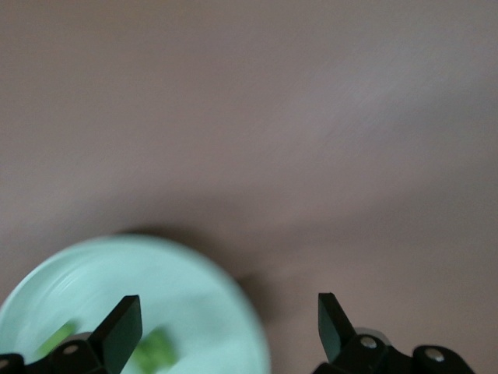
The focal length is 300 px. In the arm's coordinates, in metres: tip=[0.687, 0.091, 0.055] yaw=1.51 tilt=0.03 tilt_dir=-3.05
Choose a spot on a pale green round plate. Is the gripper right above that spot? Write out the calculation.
Pale green round plate: at (189, 298)
Spot straight below the gripper: (236, 261)
Offset right in the picture ≈ -0.035 m
Offset up in the picture ≈ -0.025 m
Picture right, in the arm's axes = (cos(yaw), sin(yaw)) = (cos(1.51), sin(1.51)) = (0.061, 0.998)
Picture up, in the arm's axes = (-sin(yaw), cos(yaw)) = (-0.998, 0.061)
Move = offset right · picture right + offset up · picture up = -0.035 · (0.061, 0.998) + (-0.025) · (-0.998, 0.061) = (0.023, -0.036) m
Target = tip + move = (0.687, 0.091) + (0.023, -0.036) = (0.710, 0.055) m
Distance to move = √(0.023² + (-0.036)²) = 0.043 m
Lined up (within 0.02 m)? 0.043 ≥ 0.02, so no
